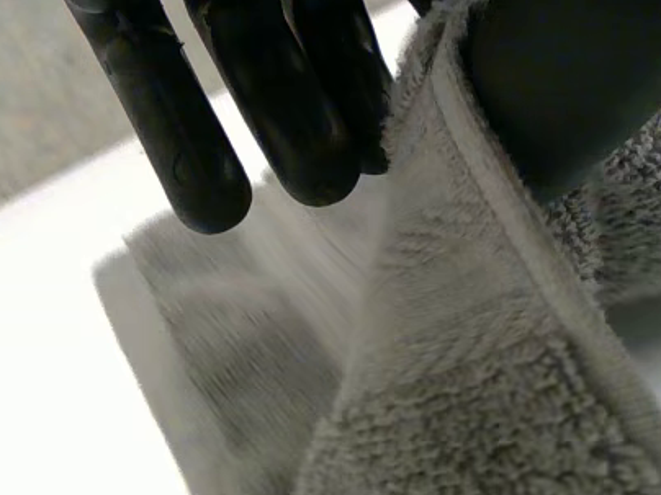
Q1. What's the distance from my viewpoint to the spot at (77, 93)? No need to be exact.
A1. 688 mm

Q2. Is the spot at (89, 133) further back in the scene than the spot at (51, 477)? Return a boolean.
A2. true

Q3. how far away is the spot at (17, 67) from the camera in this shot
No need to be exact.
A3. 661 mm

Q4. the depth at the spot at (22, 329)? No need to be exact.
A4. 488 mm

Q5. For this image, is the spot at (25, 17) less than 400 mm away from the camera? Return a boolean.
A5. false

Q6. Not the pixel distance, the real one: how far is the spot at (51, 477) from the spot at (22, 329)? No need to be exact.
A6. 151 mm

